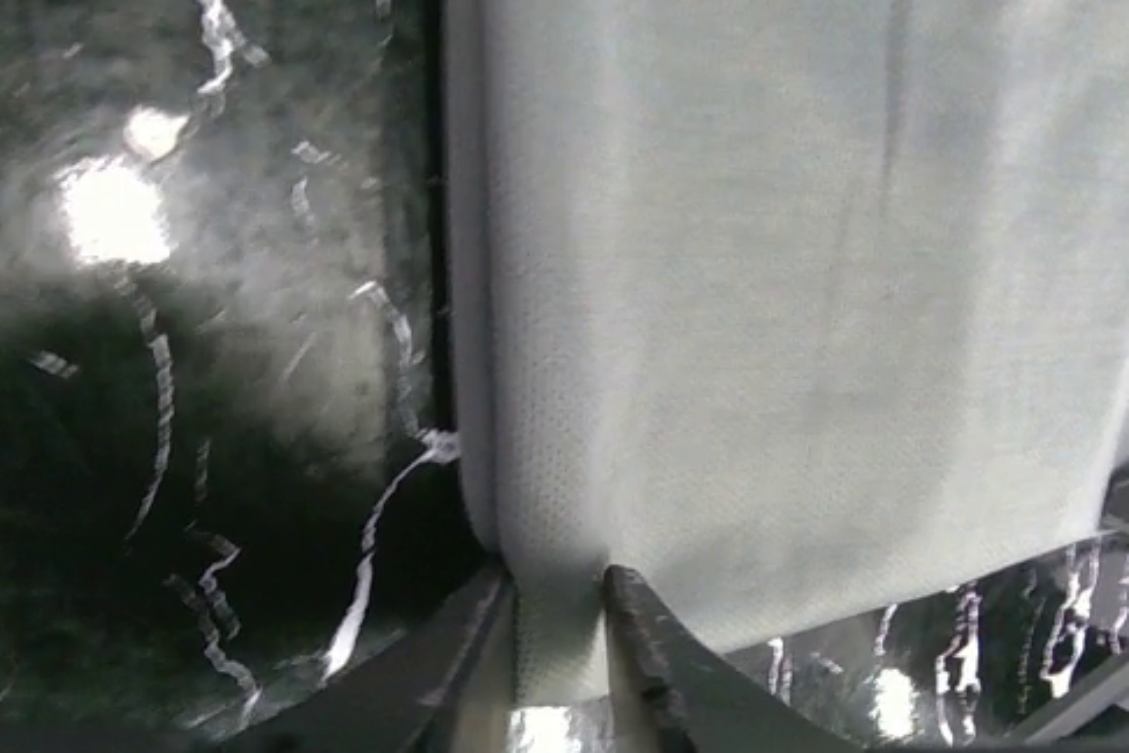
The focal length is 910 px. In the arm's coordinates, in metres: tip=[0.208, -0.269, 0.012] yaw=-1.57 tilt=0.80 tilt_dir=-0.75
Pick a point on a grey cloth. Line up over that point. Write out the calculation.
Grey cloth: at (846, 208)
Where the gripper would land: (545, 591)
Offset right in the image ≈ 0.068 m
Offset up in the image ≈ 0.061 m
Image right, in the arm's axes = (cos(yaw), sin(yaw)) = (cos(-1.57), sin(-1.57)) = (0.001, -1.000)
Image up, in the arm's axes = (-sin(yaw), cos(yaw)) = (1.000, 0.001)
Move = offset right × image right + offset up × image up = 0.068 × (0.001, -1.000) + 0.061 × (1.000, 0.001) = (0.061, -0.068) m
Target = tip + move = (0.208, -0.269) + (0.061, -0.068) = (0.269, -0.337) m
Length of the move = √(0.061² + (-0.068)²) = 0.091 m
Lined up to begin with (within 0.02 m)? 0.091 ≥ 0.02, so no
